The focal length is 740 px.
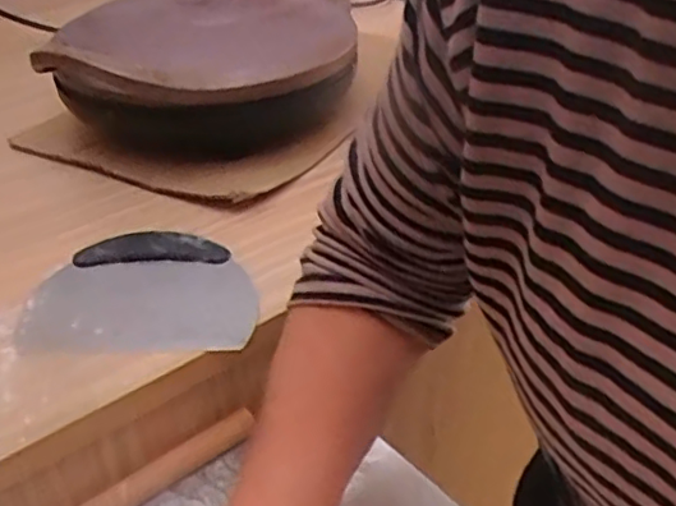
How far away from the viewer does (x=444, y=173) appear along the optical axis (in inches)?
13.40

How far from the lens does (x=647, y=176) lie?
0.822 feet

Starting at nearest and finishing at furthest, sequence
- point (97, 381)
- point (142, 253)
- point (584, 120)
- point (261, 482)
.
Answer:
point (584, 120), point (261, 482), point (97, 381), point (142, 253)

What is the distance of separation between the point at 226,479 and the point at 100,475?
0.280 ft

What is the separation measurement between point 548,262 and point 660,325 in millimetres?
48

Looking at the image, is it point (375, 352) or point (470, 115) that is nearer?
point (470, 115)

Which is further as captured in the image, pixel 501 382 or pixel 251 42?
pixel 501 382

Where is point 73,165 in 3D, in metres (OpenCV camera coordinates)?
(-0.238, -0.079, 0.659)

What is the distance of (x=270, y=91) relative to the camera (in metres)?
0.62

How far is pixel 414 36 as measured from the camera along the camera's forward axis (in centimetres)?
32.9

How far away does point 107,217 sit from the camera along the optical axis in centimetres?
60.2

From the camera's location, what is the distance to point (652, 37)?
0.797ft

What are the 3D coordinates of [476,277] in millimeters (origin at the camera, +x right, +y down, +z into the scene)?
(64, 12, 347)

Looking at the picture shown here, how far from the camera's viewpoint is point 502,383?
2.873 ft

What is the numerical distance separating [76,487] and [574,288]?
334 millimetres

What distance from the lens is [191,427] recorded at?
0.51m

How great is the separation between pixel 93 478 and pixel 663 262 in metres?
0.37

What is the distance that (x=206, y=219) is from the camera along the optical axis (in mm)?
597

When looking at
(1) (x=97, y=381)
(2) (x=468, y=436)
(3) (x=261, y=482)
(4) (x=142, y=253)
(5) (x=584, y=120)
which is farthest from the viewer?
(2) (x=468, y=436)

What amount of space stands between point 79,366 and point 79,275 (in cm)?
9.2

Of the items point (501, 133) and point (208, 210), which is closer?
point (501, 133)

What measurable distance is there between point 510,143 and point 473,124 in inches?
0.63

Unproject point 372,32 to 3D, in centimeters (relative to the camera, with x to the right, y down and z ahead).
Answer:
(4.8, -31.1, 105.6)
